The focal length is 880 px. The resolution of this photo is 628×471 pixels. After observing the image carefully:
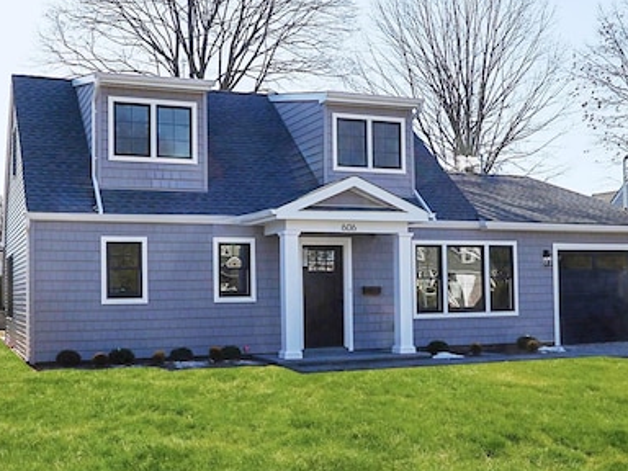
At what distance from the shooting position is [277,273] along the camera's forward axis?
16043mm

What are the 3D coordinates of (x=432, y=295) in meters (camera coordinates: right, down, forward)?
(2.32, 1.17, 17.18)

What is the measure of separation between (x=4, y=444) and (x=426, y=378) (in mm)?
5389

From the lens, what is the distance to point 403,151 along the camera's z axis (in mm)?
17616

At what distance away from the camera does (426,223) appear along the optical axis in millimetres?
16562

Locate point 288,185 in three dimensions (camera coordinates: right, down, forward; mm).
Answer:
(-486, -963, 17030)

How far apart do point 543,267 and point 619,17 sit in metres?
19.5

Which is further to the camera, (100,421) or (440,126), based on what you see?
(440,126)

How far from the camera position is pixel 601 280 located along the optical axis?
61.7 ft

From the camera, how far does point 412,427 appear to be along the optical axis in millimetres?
8117

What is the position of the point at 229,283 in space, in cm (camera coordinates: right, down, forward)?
(-150, 86, 1578)

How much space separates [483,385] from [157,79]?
27.4 feet

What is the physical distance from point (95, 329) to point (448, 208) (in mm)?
7249

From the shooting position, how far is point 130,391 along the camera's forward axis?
33.3ft

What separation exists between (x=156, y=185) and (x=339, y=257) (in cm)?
365

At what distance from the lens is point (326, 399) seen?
9.51 m

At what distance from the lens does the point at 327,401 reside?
30.8ft

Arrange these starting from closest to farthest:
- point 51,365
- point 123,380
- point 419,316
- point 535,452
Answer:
point 535,452
point 123,380
point 51,365
point 419,316

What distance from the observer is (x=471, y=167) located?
28861 mm

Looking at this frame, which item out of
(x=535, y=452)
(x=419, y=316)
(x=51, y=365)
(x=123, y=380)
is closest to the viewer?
(x=535, y=452)

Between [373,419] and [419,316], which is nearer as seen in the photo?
[373,419]

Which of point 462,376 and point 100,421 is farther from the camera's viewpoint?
point 462,376

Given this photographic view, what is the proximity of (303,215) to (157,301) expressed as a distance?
2.91 metres
